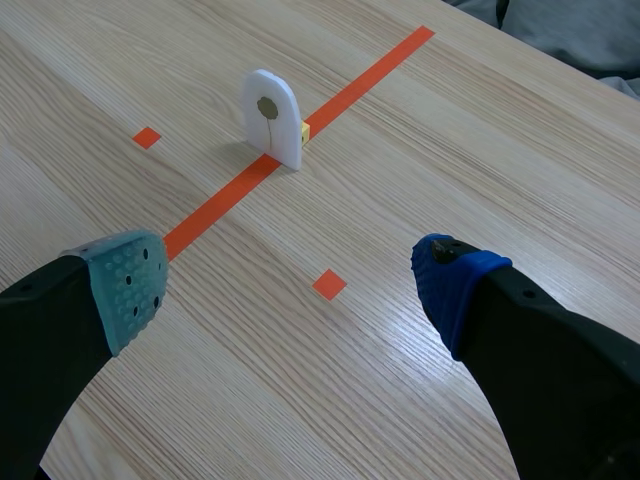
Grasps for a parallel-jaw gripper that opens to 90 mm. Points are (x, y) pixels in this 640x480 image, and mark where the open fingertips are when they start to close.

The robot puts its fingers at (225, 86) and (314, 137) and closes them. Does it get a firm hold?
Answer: Yes

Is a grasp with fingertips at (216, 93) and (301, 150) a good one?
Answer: No

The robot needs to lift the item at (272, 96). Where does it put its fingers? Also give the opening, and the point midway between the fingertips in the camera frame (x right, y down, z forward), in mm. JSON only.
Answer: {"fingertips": [[236, 82], [308, 136]], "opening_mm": 81, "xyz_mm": [-44, -104, 314]}

